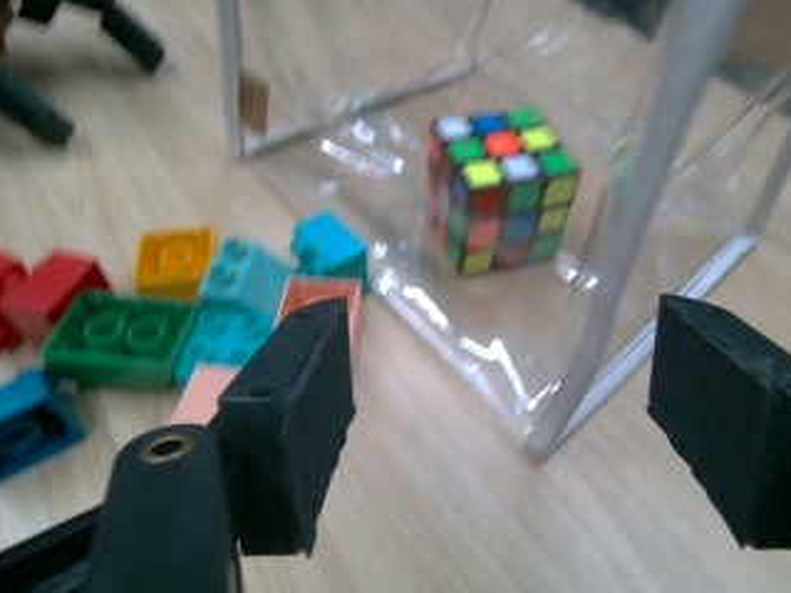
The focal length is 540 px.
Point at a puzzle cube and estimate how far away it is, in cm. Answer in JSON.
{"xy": [504, 169], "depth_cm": 24.2}
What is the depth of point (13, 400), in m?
0.176
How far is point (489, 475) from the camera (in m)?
0.208
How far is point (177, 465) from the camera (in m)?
0.060
